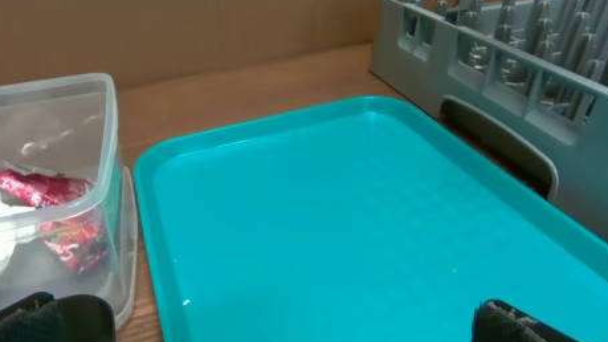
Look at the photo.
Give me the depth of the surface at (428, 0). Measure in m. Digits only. 0.596
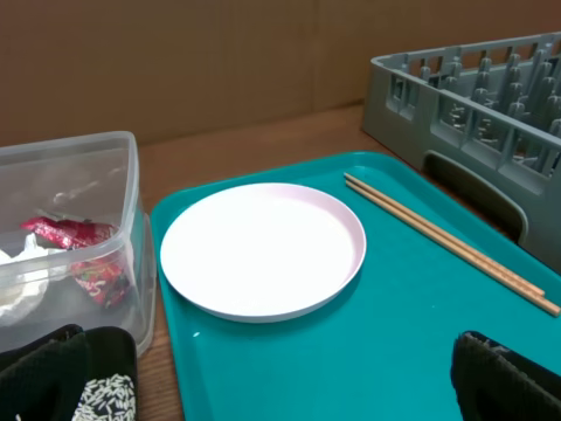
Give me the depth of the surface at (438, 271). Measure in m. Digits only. 0.337
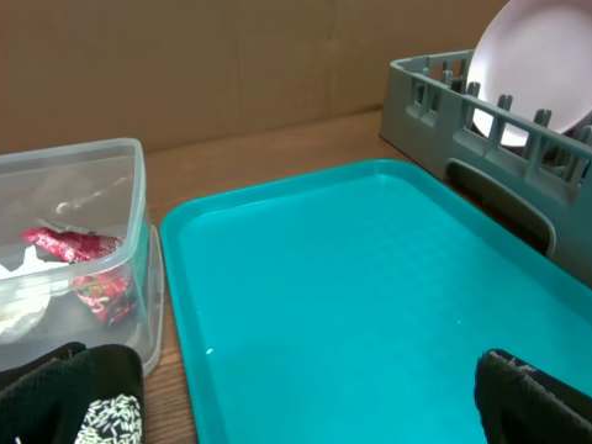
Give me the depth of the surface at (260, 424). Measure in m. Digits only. 0.247
